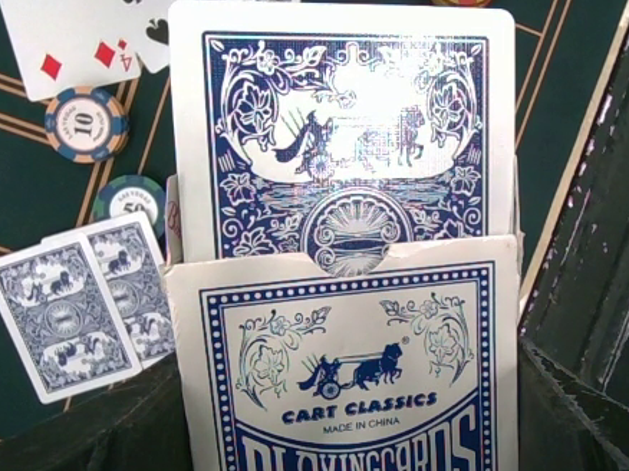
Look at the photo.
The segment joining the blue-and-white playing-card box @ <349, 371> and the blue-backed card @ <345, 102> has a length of 4.9 centimeters.
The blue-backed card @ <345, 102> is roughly 6.1 centimeters across.
